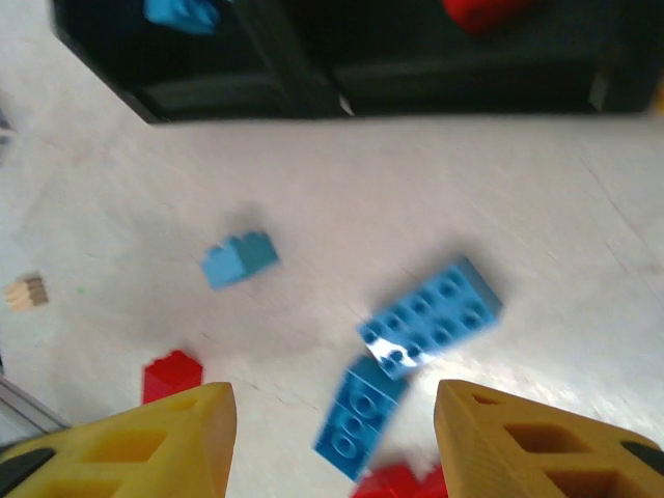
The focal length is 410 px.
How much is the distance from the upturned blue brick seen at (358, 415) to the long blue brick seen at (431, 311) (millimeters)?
The distance separating the upturned blue brick seen at (358, 415) and the long blue brick seen at (431, 311) is roughly 76 millimeters.
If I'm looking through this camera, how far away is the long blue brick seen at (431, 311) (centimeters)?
Along the camera's viewing axis, the long blue brick seen at (431, 311) is 18.5 centimeters out.
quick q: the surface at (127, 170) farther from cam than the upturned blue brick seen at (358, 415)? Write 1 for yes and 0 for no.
1
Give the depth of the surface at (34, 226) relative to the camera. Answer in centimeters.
Relative to the camera, the surface at (34, 226) sits at a depth of 40.6 centimeters.
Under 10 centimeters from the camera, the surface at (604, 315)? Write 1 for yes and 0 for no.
0
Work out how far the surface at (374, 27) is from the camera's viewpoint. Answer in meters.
The depth of the surface at (374, 27) is 0.191 meters.
